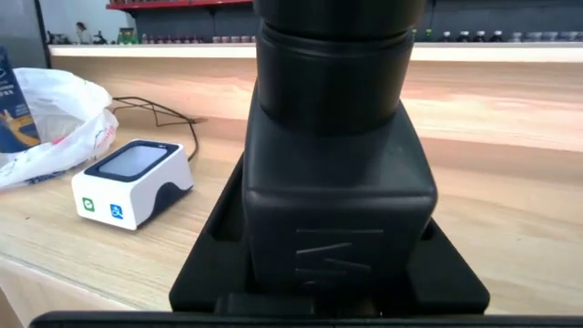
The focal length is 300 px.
The distance between the lens and point column 222, row 26 is 211.6 cm.
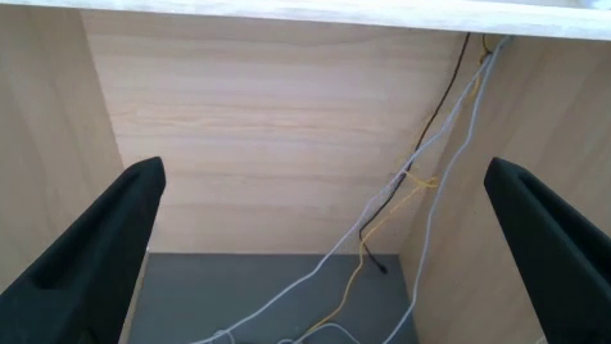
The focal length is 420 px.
The distance between the lens and point column 234, row 311 is 113.1 cm.
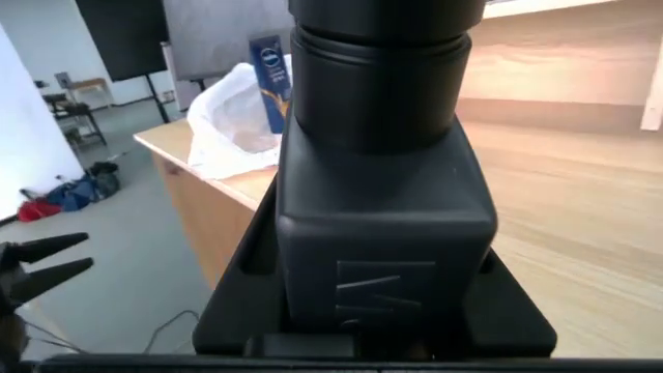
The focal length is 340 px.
The distance between the lens and point column 556, row 76 is 57.5 cm.
